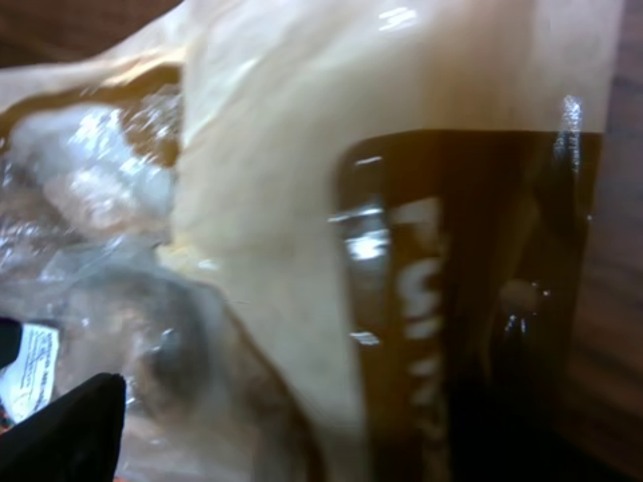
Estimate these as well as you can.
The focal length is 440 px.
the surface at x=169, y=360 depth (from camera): 10.2 cm.
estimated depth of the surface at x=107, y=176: 10.5 cm.
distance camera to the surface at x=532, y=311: 9.3 cm.
